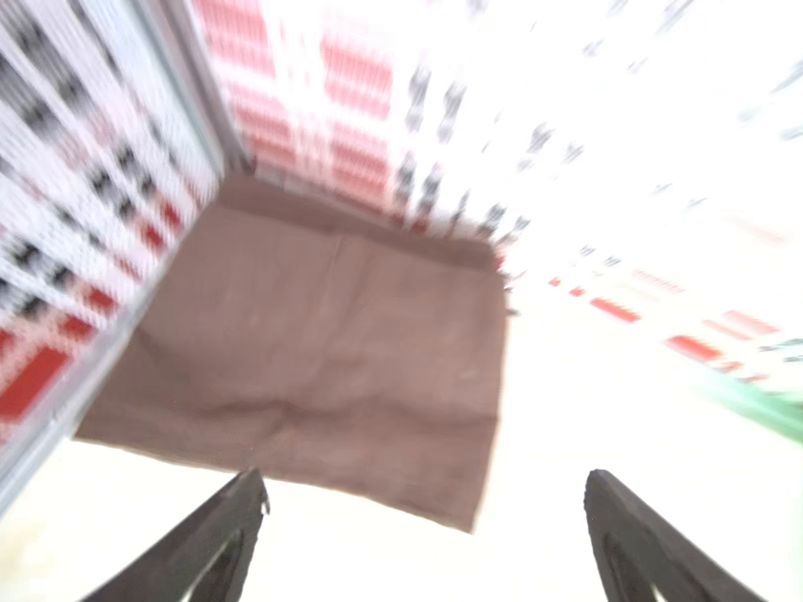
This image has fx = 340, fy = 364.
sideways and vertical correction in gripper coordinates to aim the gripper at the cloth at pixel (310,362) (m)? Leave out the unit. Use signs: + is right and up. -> [-0.104, -0.108]
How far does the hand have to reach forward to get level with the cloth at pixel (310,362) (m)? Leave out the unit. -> 0.199
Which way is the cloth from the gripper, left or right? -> left
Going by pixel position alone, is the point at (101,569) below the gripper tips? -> yes
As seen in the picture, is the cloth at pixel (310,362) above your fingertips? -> yes
